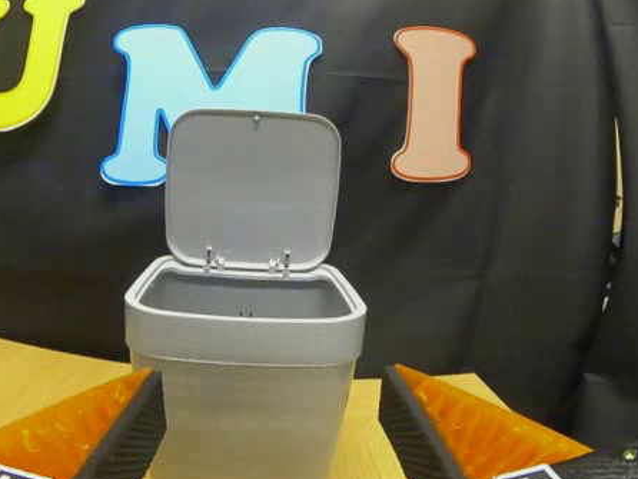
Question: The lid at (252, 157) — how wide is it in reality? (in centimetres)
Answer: 19.1 centimetres

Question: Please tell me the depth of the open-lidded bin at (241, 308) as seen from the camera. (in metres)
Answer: 0.522 metres

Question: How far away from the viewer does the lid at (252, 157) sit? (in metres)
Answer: 0.492 metres

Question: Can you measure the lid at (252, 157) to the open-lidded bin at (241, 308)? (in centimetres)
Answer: 20.2 centimetres

